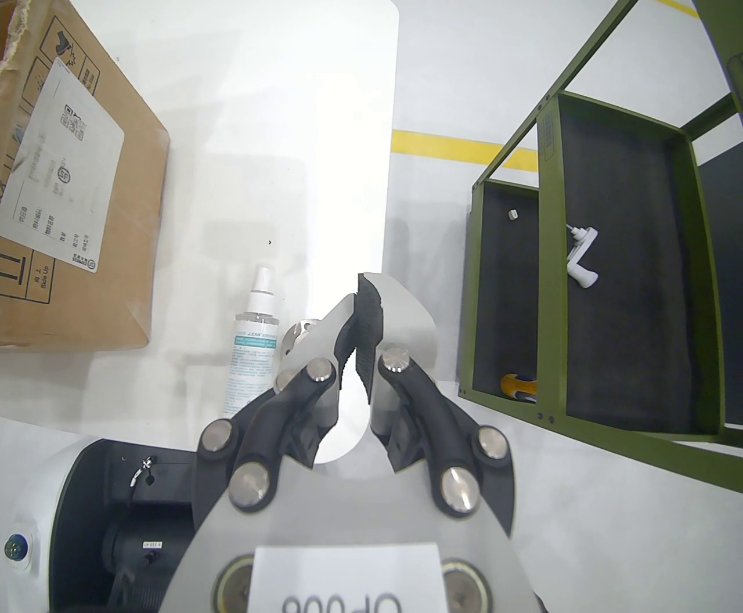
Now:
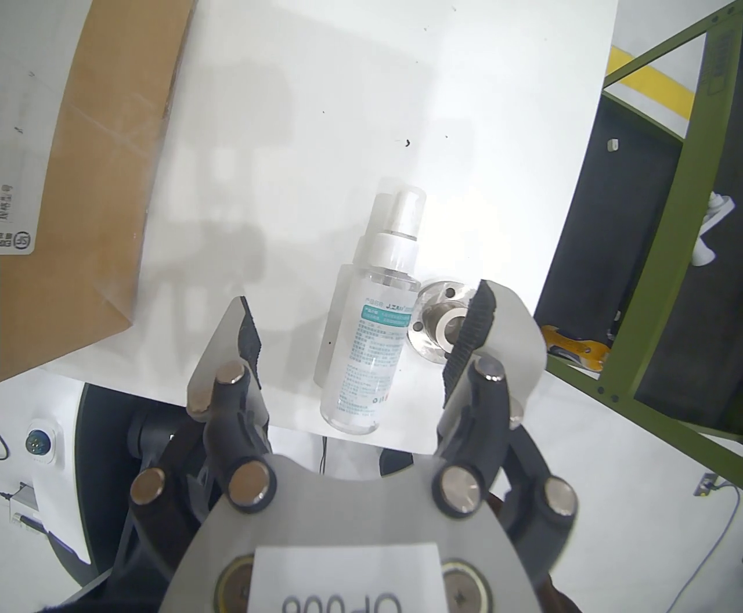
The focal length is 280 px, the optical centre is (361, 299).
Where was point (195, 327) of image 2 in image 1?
[137, 377]
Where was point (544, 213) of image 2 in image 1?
[366, 265]
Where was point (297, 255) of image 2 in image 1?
[205, 318]
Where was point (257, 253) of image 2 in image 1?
[179, 321]
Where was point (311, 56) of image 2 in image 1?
[211, 206]
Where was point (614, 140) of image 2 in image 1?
[512, 211]
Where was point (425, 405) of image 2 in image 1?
hidden
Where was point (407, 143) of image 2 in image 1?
[269, 242]
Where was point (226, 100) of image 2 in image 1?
[163, 235]
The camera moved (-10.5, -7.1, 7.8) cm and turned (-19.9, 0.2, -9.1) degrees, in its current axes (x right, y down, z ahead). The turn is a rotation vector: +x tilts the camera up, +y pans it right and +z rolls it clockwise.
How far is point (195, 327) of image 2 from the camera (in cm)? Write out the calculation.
Same point in image 1: (137, 377)
Lens distortion: small
With the camera's turn undone = (137, 377) rotated by (19.9, -0.2, 9.1) degrees = (137, 242)
Parallax in y = 242 − 327 = -85 px
Pixels from centre = 242 − 299 = -57 px
Depth = (focal length × move down − pixels from centre × move ahead) / parallax = (280 × (-7.1) − (-57) × 7.8) / (-85) = (-1988 − (-444.6)) / (-85) = -1543.4 / (-85) = 18.2 cm
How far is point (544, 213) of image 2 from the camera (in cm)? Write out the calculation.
Same point in image 1: (366, 265)
Lens distortion: too large to triangulate
Depth ≈ 17.9 cm
